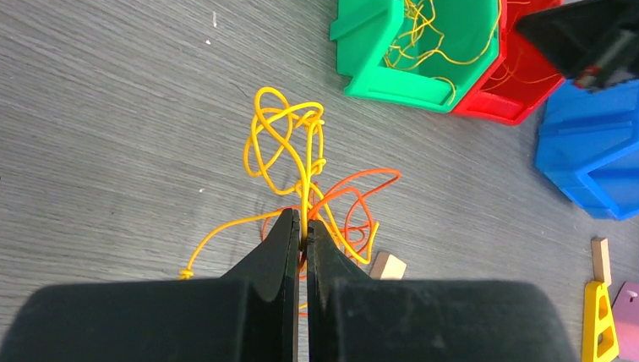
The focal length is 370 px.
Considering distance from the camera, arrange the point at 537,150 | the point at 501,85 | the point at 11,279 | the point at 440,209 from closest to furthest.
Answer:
1. the point at 11,279
2. the point at 440,209
3. the point at 501,85
4. the point at 537,150

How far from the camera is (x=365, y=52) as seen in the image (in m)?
0.264

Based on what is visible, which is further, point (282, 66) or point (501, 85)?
point (501, 85)

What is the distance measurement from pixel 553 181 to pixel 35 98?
53.6 cm

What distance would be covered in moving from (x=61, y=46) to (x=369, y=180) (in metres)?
0.242

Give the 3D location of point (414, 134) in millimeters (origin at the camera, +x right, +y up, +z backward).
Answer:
(93, 45, -361)

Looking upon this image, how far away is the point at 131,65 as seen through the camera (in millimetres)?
222

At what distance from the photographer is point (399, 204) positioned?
1.140ft

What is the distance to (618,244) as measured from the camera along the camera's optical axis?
0.639 meters

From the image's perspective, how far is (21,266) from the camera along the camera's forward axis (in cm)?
19.0

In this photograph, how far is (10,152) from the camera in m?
0.188

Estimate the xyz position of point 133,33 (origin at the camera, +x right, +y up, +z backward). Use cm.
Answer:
(-11.6, 9.2, -22.2)

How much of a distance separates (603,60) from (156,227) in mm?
340

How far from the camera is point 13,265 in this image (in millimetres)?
189

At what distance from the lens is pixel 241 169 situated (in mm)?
261

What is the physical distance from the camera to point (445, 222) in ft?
1.258

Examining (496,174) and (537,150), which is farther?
(537,150)

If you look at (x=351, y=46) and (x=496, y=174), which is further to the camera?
(x=496, y=174)

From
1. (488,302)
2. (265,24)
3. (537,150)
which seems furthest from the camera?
(537,150)

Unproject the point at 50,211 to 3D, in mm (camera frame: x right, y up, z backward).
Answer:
(-150, -17, -198)

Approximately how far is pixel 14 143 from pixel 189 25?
12.5 centimetres

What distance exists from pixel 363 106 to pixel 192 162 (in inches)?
6.26
